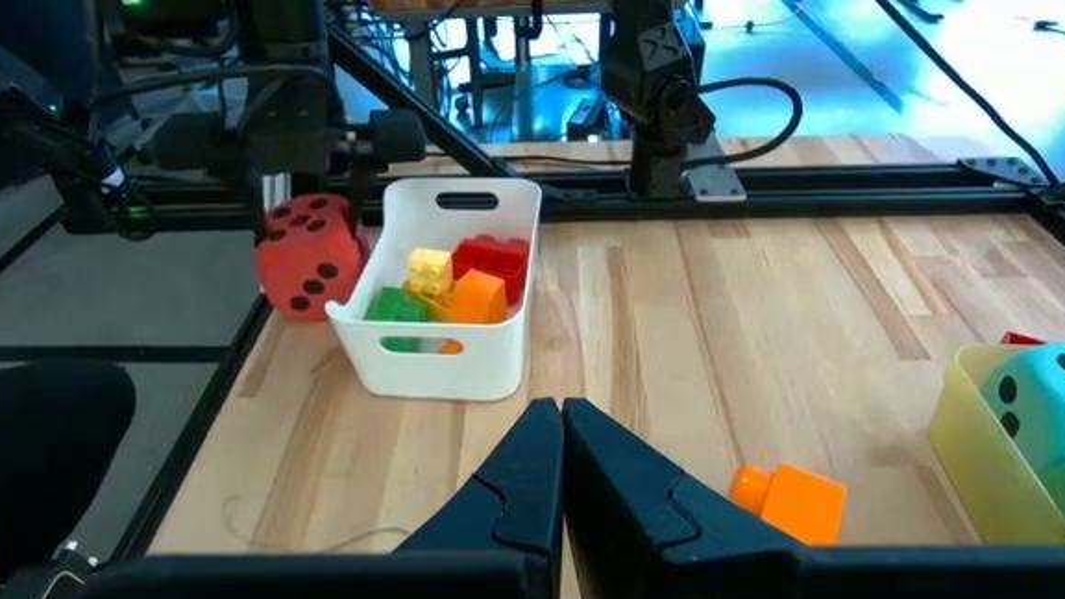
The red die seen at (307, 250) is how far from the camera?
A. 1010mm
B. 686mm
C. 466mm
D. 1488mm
C. 466mm

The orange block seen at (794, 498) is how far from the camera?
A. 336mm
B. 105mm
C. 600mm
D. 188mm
A. 336mm

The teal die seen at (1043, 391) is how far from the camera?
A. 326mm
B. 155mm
A. 326mm

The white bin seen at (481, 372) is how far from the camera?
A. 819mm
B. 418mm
B. 418mm

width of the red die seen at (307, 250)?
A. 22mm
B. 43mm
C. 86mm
C. 86mm

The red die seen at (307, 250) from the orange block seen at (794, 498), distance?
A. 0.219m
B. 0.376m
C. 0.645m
B. 0.376m

